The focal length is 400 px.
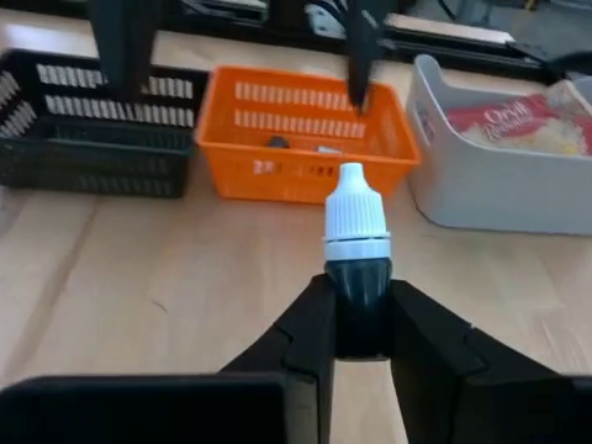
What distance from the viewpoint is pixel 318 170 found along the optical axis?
0.272 m

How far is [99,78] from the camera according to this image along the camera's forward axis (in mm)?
320

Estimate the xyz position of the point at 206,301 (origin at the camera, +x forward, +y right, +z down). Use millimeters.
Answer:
(237, -52, 47)

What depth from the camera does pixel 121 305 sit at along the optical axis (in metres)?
0.229

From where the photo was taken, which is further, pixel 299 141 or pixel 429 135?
pixel 299 141

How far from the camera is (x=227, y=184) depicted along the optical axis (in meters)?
0.283

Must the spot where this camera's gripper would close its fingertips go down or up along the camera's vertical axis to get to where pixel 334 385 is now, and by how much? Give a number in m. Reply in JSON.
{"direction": "down", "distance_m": 0.068}

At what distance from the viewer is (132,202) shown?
284 millimetres

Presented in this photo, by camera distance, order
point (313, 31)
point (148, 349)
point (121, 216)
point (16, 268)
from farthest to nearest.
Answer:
point (313, 31) → point (121, 216) → point (16, 268) → point (148, 349)

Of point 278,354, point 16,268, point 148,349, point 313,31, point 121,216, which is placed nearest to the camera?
point 278,354

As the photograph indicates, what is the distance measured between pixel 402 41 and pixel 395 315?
0.528 m

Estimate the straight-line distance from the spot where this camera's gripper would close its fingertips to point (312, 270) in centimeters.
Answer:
15.4

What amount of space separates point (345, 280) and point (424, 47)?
0.519 meters

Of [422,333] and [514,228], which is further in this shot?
[514,228]

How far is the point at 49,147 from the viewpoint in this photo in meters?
0.247

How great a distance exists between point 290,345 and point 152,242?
0.709 feet

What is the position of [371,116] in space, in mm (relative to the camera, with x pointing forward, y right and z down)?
(349, 67, -93)

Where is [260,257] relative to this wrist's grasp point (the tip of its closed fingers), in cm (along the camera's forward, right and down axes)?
(15.6, -4.0, 0.4)

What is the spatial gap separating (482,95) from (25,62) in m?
0.375

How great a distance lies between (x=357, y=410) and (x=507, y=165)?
0.590ft

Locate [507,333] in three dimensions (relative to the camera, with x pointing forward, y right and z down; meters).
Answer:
(0.244, 0.135, 0.071)

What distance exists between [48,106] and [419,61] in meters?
0.305

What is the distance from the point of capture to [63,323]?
218 mm

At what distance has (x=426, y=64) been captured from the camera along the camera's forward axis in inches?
12.92

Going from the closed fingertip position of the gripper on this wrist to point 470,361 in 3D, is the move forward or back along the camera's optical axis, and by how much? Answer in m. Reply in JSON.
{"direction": "back", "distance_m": 0.048}

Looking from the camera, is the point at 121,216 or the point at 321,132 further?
the point at 321,132

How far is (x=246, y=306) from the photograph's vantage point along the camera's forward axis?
0.237 m
